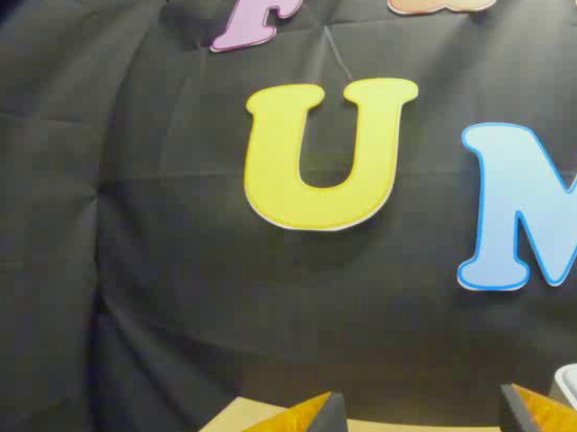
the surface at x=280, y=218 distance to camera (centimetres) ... 57.7
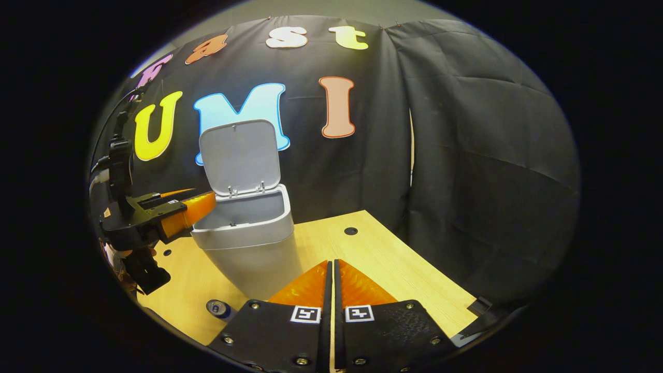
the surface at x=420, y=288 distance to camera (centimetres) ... 31.5
